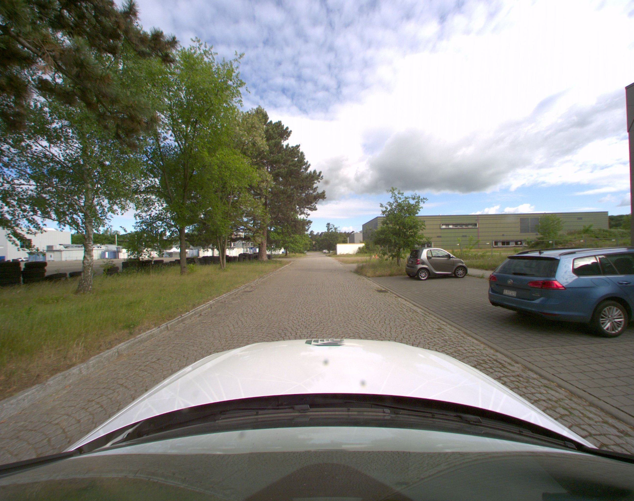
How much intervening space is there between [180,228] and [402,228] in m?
13.3

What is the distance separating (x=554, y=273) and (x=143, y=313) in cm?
806

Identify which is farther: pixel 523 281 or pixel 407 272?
pixel 407 272

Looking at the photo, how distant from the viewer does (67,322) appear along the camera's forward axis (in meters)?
4.20

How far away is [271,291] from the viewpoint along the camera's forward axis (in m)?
9.42

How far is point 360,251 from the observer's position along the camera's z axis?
171 feet

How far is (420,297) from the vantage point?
773 centimetres

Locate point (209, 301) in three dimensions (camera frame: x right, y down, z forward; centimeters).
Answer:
(-347, 159, 733)

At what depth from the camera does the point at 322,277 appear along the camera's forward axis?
43.3 feet

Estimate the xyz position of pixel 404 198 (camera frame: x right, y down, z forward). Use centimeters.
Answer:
(551, -333, 1568)

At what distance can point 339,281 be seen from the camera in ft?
37.8

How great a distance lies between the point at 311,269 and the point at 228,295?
11.2m

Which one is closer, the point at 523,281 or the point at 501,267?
the point at 523,281

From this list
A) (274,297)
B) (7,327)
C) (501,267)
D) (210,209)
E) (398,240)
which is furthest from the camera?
(398,240)

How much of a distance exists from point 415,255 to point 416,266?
0.66 meters

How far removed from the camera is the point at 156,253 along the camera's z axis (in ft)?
47.9

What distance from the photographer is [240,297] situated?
838cm

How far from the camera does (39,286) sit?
773cm

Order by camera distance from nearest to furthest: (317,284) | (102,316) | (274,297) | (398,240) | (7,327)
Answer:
(7,327)
(102,316)
(274,297)
(317,284)
(398,240)

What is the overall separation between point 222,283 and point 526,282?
9414 mm

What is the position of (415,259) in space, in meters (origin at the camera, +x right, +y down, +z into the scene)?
(4.64, 0.49, 11.71)

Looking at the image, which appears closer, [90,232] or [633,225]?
[90,232]

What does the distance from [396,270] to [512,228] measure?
242ft
